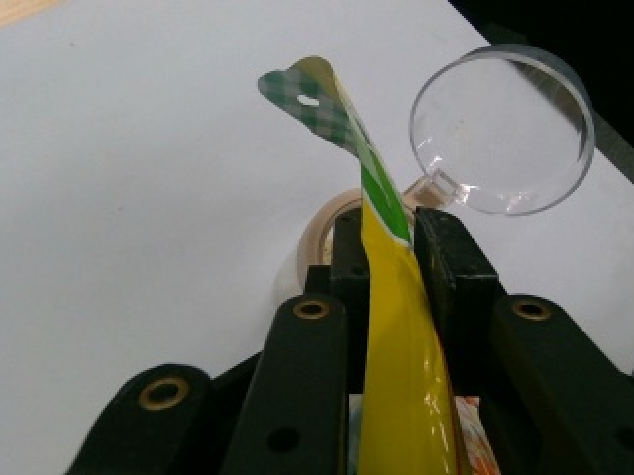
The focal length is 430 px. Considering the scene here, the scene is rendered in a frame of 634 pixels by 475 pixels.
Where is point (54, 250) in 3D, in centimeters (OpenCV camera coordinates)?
(-15.4, 0.8, 26.3)

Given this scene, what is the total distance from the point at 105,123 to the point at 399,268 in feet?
0.881

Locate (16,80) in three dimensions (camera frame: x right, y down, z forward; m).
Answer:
(-0.192, -0.101, 0.288)

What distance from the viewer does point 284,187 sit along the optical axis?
12.22 inches

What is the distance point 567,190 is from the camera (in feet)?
0.570

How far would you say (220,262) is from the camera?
284 mm

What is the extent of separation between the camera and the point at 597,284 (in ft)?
1.146

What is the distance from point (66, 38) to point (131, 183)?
116 millimetres

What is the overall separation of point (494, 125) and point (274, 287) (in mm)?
170

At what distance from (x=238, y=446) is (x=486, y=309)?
5.1cm

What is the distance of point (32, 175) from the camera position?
27.3cm

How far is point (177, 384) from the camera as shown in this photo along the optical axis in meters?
0.063

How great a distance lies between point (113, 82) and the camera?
0.998 feet

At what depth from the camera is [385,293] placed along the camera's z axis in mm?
86

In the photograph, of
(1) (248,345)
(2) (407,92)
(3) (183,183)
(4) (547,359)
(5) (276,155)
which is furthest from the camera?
(2) (407,92)

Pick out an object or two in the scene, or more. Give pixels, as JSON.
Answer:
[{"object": "clear round plastic cup", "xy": [504, 129]}]

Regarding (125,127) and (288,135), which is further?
(288,135)

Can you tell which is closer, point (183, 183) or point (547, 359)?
point (547, 359)
